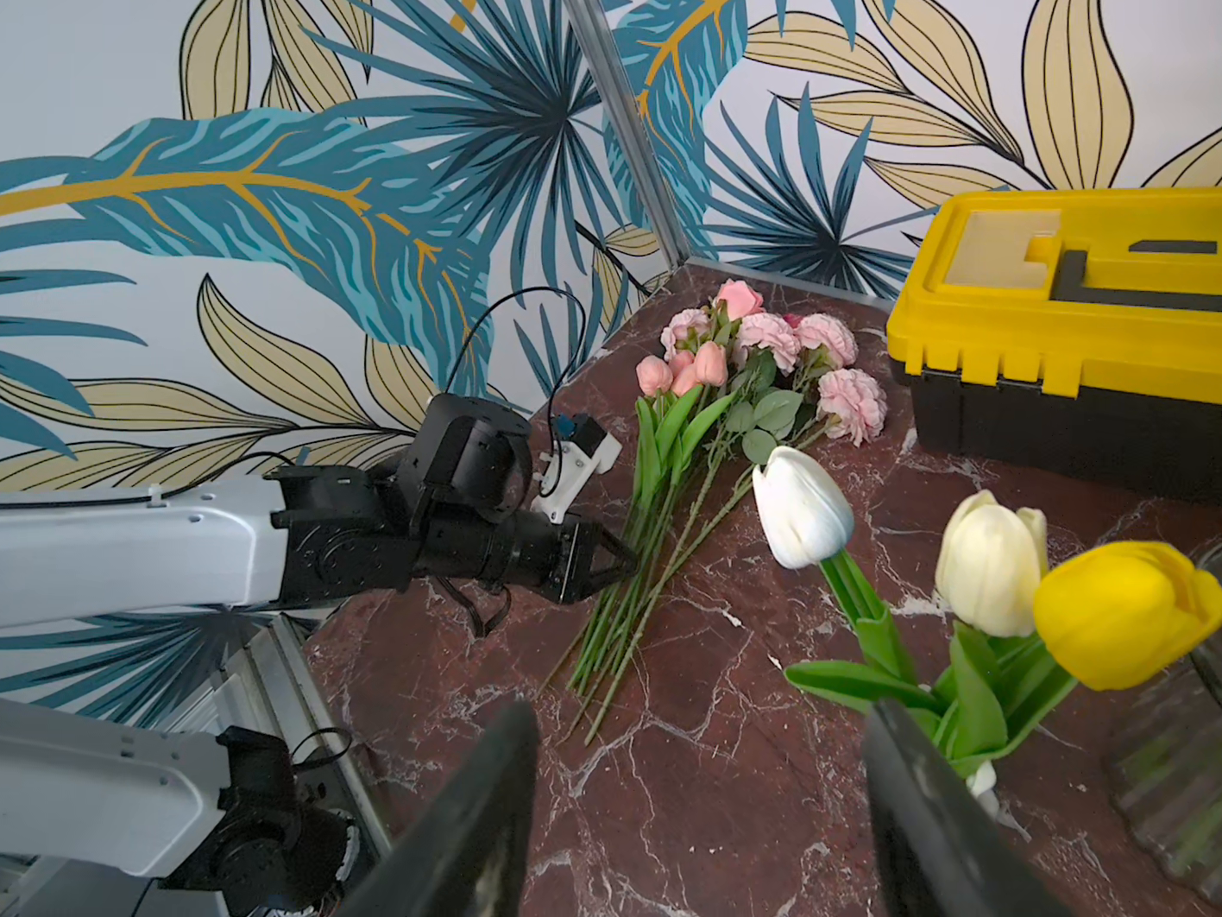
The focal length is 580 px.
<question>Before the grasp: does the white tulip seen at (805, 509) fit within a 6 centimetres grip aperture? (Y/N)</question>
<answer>Y</answer>
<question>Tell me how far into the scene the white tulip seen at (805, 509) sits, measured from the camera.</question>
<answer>22.0 centimetres</answer>
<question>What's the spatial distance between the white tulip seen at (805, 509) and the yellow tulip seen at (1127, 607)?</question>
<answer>9.9 centimetres</answer>
